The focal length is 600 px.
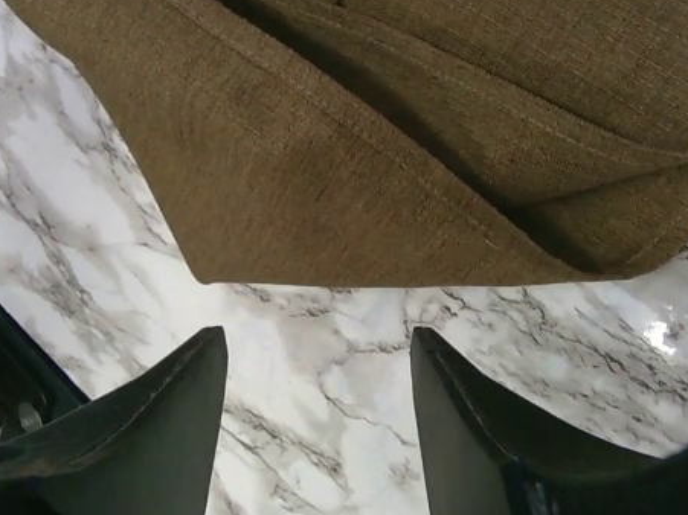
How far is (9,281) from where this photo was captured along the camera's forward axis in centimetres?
44.3

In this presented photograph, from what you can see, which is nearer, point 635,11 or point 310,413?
point 635,11

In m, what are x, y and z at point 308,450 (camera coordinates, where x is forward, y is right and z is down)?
(0.316, -0.019, 0.102)

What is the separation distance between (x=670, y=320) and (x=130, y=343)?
30.5 cm

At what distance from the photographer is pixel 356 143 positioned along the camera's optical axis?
0.722ft

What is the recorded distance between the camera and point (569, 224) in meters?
0.216

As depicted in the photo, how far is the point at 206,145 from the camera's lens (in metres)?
0.252

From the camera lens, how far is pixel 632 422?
0.729ft

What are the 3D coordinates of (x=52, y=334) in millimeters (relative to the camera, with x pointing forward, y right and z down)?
(428, -210, 56)

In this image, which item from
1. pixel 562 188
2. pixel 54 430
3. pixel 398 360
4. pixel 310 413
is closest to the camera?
pixel 54 430

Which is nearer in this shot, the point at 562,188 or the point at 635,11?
the point at 635,11

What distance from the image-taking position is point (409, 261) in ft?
0.786

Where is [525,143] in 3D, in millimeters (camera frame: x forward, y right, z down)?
(210, 64, -40)

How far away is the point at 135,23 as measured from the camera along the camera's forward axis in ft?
0.747

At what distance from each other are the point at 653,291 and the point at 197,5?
0.194m

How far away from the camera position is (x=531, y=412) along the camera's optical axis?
9.1 centimetres

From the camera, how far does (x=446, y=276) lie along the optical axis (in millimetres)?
235

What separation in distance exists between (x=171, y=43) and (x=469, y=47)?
0.112m

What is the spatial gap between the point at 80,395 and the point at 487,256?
0.341 metres

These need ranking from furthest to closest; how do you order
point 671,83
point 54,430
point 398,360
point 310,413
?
point 310,413, point 398,360, point 671,83, point 54,430

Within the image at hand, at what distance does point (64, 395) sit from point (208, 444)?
36.7 cm

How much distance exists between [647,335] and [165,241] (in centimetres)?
24.7

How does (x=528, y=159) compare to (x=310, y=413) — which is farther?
(x=310, y=413)
